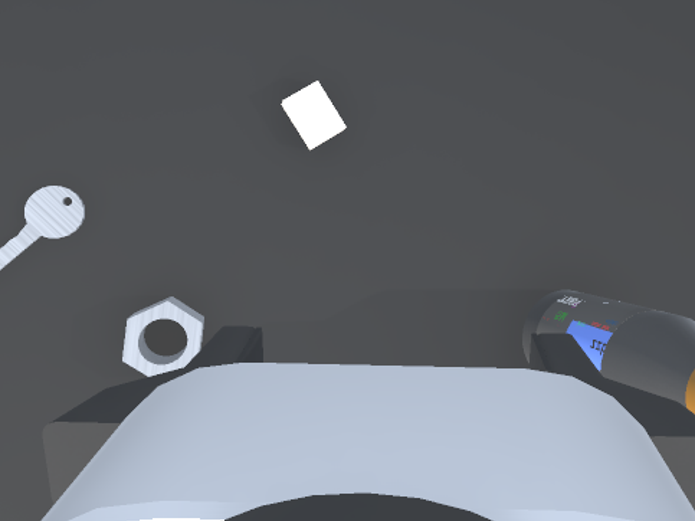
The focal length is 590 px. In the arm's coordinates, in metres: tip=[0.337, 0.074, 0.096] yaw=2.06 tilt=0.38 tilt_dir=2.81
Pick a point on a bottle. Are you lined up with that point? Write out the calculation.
Bottle: at (661, 359)
Spot straight below the gripper: (321, 285)
Error right in the picture: about 0.126 m
Error up in the picture: about -0.019 m
Picture right, in the arm's axes = (cos(yaw), sin(yaw)) = (cos(2.06), sin(2.06)) = (-0.470, 0.883)
Picture up, in the arm's axes = (-sin(yaw), cos(yaw)) = (-0.883, -0.470)
Move = error right * picture right + error up * picture up = 0.126 * (-0.470, 0.883) + (-0.019) * (-0.883, -0.470) = (-0.042, 0.120) m
Target = tip + move = (0.337, 0.074) + (-0.042, 0.120) = (0.295, 0.194) m
Length of the move = sqrt((-0.042)^2 + 0.120^2) = 0.127 m
Lined up (within 0.02 m)? 0.127 >= 0.02, so no
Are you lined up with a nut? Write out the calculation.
Nut: at (138, 344)
Spot straight below the gripper: (321, 285)
Error right in the picture: about -0.083 m
Error up in the picture: about -0.025 m
Picture right, in the arm's axes = (cos(yaw), sin(yaw)) = (cos(2.06), sin(2.06)) = (-0.470, 0.883)
Picture up, in the arm's axes = (-sin(yaw), cos(yaw)) = (-0.883, -0.470)
Move = error right * picture right + error up * picture up = -0.083 * (-0.470, 0.883) + (-0.025) * (-0.883, -0.470) = (0.061, -0.062) m
Target = tip + move = (0.337, 0.074) + (0.061, -0.062) = (0.398, 0.012) m
Length of the move = sqrt(0.061^2 + (-0.062)^2) = 0.087 m
Lined up (within 0.02 m)? 0.087 >= 0.02, so no
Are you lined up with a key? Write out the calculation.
Key: at (41, 222)
Spot straight below the gripper: (321, 285)
Error right in the picture: about -0.128 m
Error up in the picture: about 0.030 m
Picture right, in the arm's axes = (cos(yaw), sin(yaw)) = (cos(2.06), sin(2.06)) = (-0.470, 0.883)
Picture up, in the arm's axes = (-sin(yaw), cos(yaw)) = (-0.883, -0.470)
Move = error right * picture right + error up * picture up = -0.128 * (-0.470, 0.883) + 0.030 * (-0.883, -0.470) = (0.034, -0.127) m
Target = tip + move = (0.337, 0.074) + (0.034, -0.127) = (0.371, -0.053) m
Length of the move = sqrt(0.034^2 + (-0.127)^2) = 0.131 m
Lined up (within 0.02 m)? 0.131 >= 0.02, so no
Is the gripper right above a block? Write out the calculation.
Block: at (312, 115)
Spot straight below the gripper: (321, 285)
Error right in the picture: about -0.008 m
Error up in the picture: about 0.086 m
Picture right, in the arm's axes = (cos(yaw), sin(yaw)) = (cos(2.06), sin(2.06)) = (-0.470, 0.883)
Picture up, in the arm's axes = (-sin(yaw), cos(yaw)) = (-0.883, -0.470)
Move = error right * picture right + error up * picture up = -0.008 * (-0.470, 0.883) + 0.086 * (-0.883, -0.470) = (-0.072, -0.047) m
Target = tip + move = (0.337, 0.074) + (-0.072, -0.047) = (0.265, 0.027) m
Length of the move = sqrt((-0.072)^2 + (-0.047)^2) = 0.086 m
Lined up (within 0.02 m)? 0.086 >= 0.02, so no
